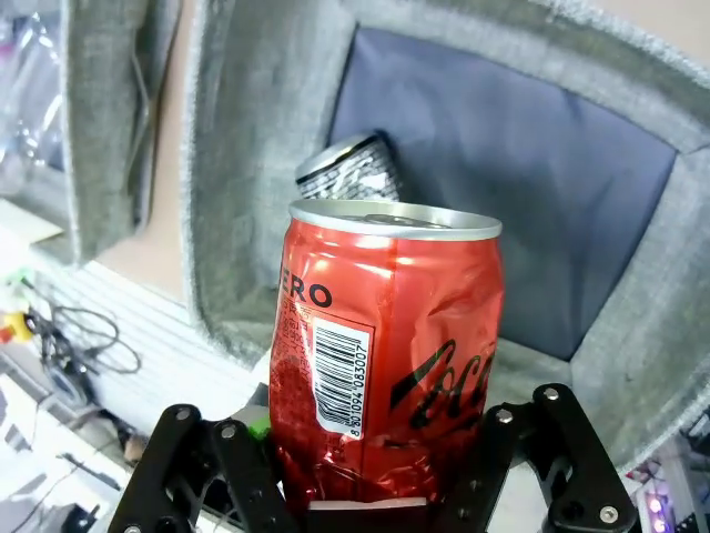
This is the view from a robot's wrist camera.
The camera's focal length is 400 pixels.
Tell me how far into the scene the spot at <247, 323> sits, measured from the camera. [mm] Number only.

255

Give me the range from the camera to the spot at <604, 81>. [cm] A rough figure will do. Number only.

16

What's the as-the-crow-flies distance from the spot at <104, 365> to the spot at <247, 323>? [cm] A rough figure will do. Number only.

61

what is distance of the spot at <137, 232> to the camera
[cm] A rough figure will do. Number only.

31

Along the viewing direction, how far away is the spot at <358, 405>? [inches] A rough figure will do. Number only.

3

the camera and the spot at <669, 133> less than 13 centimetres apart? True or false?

false

